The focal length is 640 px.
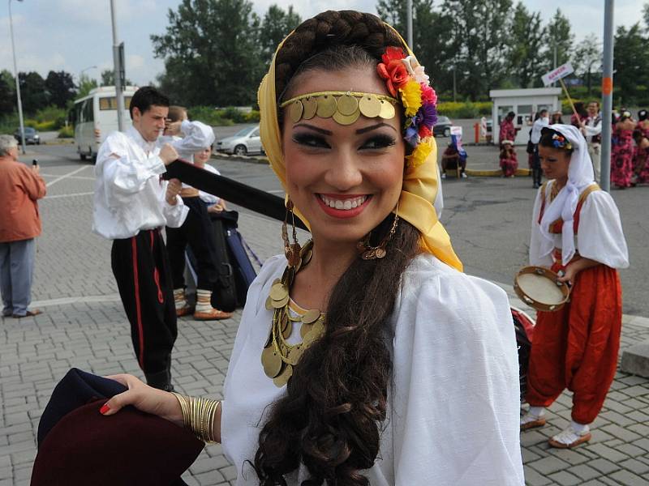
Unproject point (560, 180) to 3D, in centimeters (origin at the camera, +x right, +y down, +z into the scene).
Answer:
(159, -42, 429)

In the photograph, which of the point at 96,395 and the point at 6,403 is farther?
the point at 6,403

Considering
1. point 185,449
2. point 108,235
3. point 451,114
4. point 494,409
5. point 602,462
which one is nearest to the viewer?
point 494,409

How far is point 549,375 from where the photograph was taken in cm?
415

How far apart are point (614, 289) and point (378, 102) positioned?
316 centimetres

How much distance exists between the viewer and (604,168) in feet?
19.9

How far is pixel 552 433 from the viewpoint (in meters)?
4.16

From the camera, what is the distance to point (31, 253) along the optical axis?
7.54 metres

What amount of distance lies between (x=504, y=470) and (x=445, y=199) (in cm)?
1435

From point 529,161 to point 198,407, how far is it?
18691 millimetres

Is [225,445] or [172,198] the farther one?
[172,198]

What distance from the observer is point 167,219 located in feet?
17.6

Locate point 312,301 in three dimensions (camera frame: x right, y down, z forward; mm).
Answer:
(-30, 152, 1656)

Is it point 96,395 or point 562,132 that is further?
point 562,132

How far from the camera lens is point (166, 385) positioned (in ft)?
15.9

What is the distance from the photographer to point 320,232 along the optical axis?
1553 mm

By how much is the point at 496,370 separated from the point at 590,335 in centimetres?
306

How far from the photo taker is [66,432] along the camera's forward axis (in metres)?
1.61

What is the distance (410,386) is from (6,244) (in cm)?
728

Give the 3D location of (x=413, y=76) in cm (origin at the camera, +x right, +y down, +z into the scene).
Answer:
(21, -39, 149)

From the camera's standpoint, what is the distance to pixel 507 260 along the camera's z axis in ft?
29.7

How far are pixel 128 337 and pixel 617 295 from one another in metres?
4.53

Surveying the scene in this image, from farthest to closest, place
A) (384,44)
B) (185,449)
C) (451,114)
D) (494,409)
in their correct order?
1. (451,114)
2. (185,449)
3. (384,44)
4. (494,409)
